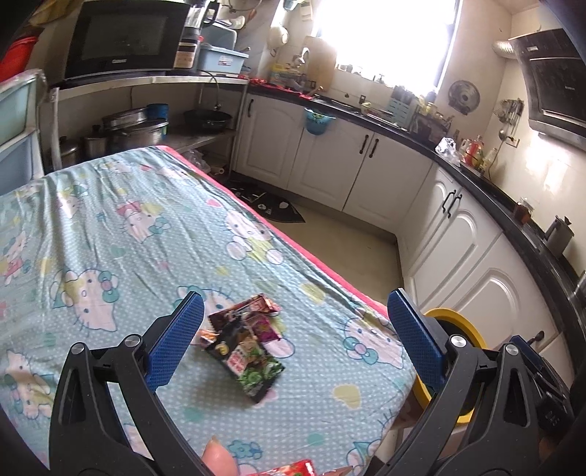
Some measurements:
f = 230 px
Prompt: What's the range from the camera to the point at (218, 128)?
A) 300 cm
B) 120 cm
C) 190 cm
Response: B) 120 cm

Prompt: Need depth of the point at (299, 146) from the camera.
A) 136 cm
B) 33 cm
C) 67 cm
D) 16 cm
Response: A) 136 cm

Prompt: Ranking the point at (266, 390) and the point at (178, 171) by distance from the camera, which comes out farther?
A) the point at (266, 390)
B) the point at (178, 171)
Response: B) the point at (178, 171)

Prompt: How far off is the point at (355, 179) from whoever took this picture?
A) 34 cm
B) 137 cm
C) 68 cm
Response: B) 137 cm

